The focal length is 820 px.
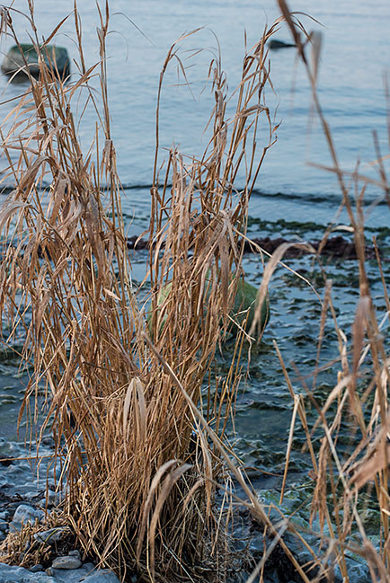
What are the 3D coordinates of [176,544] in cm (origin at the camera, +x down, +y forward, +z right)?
(83, 278, -6)

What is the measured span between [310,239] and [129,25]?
18.9 meters

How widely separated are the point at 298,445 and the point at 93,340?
224 cm

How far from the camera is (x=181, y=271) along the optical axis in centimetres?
253

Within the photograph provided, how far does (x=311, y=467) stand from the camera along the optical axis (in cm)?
421

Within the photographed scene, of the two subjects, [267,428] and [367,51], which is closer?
[267,428]

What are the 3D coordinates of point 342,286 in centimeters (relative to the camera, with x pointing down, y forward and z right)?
(-5, 701, 125)

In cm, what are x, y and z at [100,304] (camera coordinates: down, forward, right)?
(4, 260, -30)

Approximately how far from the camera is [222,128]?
8.20 feet

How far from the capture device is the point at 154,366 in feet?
8.43

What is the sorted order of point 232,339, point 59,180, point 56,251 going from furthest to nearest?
point 232,339 → point 56,251 → point 59,180

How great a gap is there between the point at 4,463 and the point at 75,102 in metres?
7.85

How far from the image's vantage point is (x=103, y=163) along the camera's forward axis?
2.51 meters

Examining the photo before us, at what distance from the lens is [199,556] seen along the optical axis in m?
2.84

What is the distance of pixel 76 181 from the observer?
2.43 metres

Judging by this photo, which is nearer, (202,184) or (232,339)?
(202,184)

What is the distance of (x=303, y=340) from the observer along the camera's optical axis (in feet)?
19.1

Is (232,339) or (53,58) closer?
(53,58)

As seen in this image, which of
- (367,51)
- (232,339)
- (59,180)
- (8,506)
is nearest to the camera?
(59,180)

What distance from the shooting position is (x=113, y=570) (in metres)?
2.77

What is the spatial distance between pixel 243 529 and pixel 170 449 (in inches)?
30.3

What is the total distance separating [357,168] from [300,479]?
10.3ft

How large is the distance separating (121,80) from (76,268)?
52.6ft
